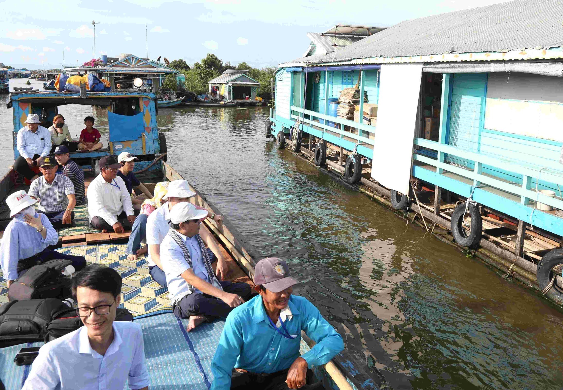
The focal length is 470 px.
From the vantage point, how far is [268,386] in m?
3.38

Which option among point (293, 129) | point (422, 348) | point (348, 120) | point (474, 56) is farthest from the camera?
point (293, 129)

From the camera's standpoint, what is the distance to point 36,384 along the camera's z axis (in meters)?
2.38

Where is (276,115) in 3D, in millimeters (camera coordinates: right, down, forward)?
(-238, -3726, 22156)

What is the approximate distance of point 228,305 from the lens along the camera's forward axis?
462cm

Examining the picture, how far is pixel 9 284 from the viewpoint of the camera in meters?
4.88

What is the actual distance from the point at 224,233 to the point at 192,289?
2413 millimetres

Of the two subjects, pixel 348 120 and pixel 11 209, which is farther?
pixel 348 120

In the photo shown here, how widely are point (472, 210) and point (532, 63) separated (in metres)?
2.63

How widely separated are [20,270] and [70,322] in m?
1.60

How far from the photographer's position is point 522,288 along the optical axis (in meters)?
7.40

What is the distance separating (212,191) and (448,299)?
847 cm

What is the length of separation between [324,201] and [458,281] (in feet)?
17.6

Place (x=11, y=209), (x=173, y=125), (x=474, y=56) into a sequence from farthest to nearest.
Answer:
(x=173, y=125) > (x=474, y=56) > (x=11, y=209)

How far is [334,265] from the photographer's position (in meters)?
8.52

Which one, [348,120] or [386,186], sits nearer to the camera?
[386,186]

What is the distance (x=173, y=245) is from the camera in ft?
14.4

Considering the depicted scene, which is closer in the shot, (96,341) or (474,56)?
(96,341)

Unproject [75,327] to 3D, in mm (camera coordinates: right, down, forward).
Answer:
(-1696, 1094, 3895)

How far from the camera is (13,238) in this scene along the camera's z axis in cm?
492

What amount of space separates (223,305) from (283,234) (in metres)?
5.53

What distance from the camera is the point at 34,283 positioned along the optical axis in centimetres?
465

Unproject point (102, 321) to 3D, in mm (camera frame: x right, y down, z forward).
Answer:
(-943, 667, 2494)
